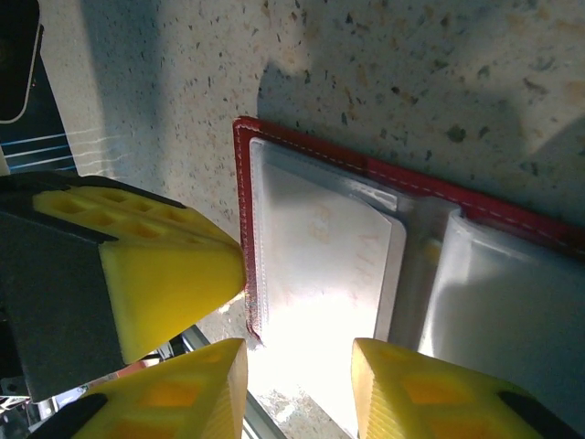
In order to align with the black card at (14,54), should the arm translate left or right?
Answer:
Left.
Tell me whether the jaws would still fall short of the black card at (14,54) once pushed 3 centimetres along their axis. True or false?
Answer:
True.
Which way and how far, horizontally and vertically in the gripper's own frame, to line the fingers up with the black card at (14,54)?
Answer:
9.1 centimetres left, 7.0 centimetres up.
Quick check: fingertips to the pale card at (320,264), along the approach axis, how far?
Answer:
Roughly 2.3 centimetres.
